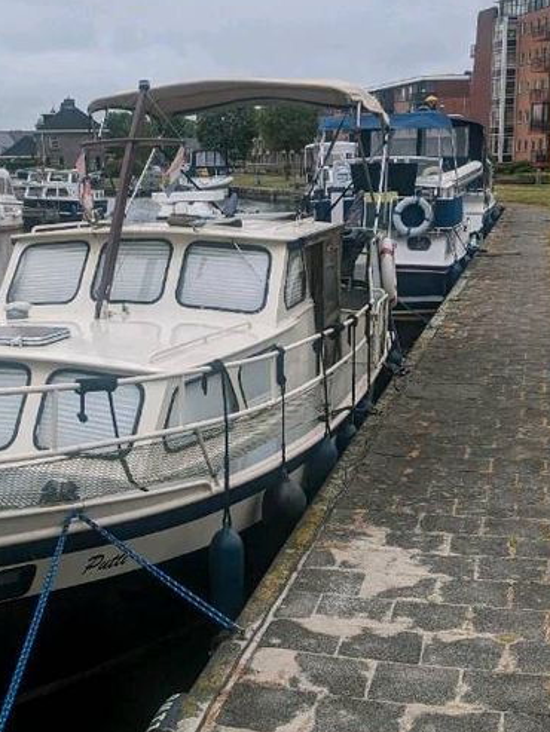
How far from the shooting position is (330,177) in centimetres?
2770

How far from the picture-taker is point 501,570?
752 centimetres

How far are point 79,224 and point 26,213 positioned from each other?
4885 cm

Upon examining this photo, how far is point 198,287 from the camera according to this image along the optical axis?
10295mm

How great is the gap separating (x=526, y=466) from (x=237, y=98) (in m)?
5.38

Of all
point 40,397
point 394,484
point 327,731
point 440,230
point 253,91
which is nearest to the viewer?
point 327,731

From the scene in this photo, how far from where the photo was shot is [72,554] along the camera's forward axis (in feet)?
23.1

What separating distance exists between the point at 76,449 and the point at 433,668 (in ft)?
8.34

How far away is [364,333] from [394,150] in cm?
1800

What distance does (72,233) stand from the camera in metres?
10.5

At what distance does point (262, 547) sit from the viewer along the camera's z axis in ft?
31.1

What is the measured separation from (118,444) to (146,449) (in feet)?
1.58

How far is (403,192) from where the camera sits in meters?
25.7

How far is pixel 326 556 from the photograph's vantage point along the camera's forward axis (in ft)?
25.6

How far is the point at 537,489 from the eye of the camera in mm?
9218

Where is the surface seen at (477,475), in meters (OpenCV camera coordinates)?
(1.76, 0.96, 9.64)

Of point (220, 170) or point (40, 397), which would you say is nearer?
point (40, 397)

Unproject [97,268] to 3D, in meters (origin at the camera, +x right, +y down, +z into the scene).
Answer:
(-1.72, -0.95, 10.32)

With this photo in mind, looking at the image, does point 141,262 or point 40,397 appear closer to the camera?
point 40,397

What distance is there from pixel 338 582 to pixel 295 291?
3.90 m

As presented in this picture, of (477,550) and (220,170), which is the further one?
(220,170)

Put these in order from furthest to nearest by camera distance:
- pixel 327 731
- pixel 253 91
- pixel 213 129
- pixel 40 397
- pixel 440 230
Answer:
1. pixel 213 129
2. pixel 440 230
3. pixel 253 91
4. pixel 40 397
5. pixel 327 731

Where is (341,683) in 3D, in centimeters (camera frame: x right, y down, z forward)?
(36, 174, 596)
